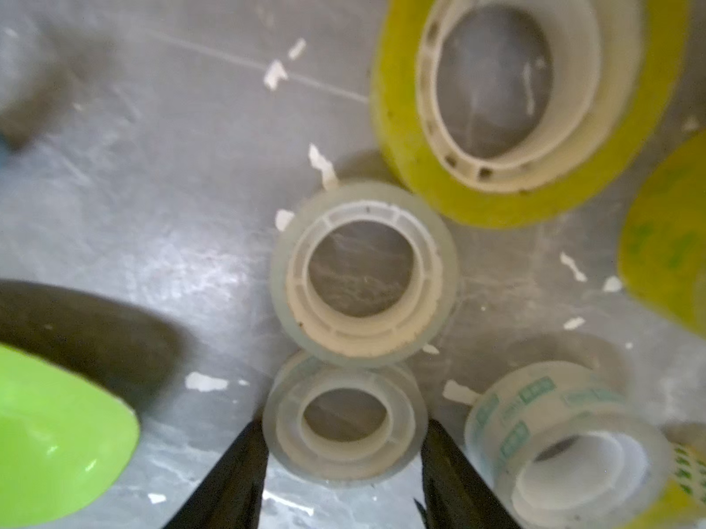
[INFO] distance from camera to the surface at (13, 227) (meters): 0.06
[INFO] the surface at (447, 446) z distance from camera (meters): 0.08
[INFO] the surface at (596, 333) depth (meters): 0.08
